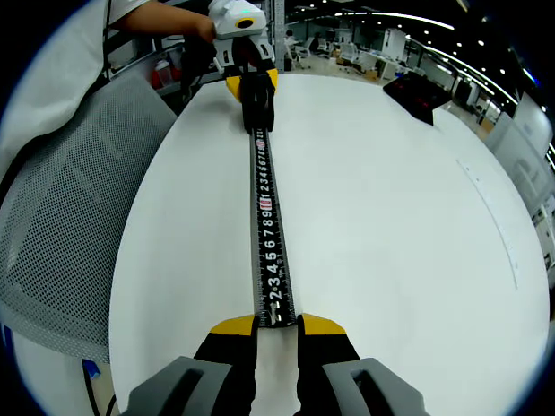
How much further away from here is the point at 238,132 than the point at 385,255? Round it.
10 centimetres
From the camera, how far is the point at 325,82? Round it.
42 centimetres
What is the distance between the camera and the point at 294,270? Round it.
15 centimetres
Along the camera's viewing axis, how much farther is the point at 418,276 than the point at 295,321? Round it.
3 centimetres
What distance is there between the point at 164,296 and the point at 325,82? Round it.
56 centimetres
